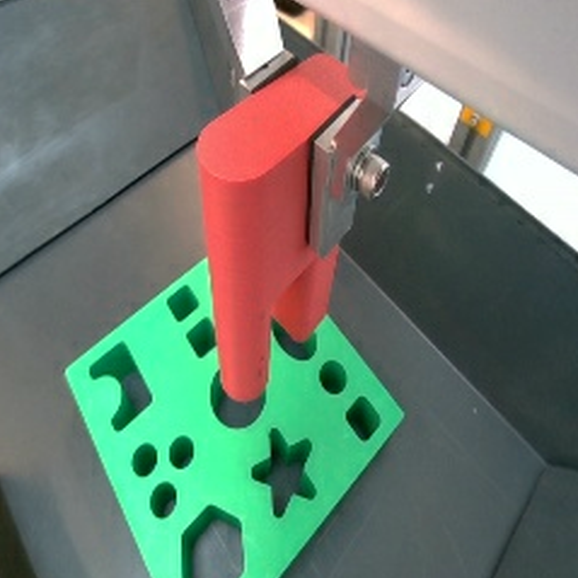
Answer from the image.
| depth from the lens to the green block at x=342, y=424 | 34.9 centimeters |
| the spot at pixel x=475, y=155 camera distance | 40.9 centimeters |
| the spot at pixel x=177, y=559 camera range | 29.4 centimeters |
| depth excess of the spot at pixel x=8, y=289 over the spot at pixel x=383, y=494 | 6.8 centimeters |
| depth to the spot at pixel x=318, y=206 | 12.0 centimeters |
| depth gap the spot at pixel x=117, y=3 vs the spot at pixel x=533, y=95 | 36.1 centimeters |
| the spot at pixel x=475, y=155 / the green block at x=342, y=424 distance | 26.0 centimeters |
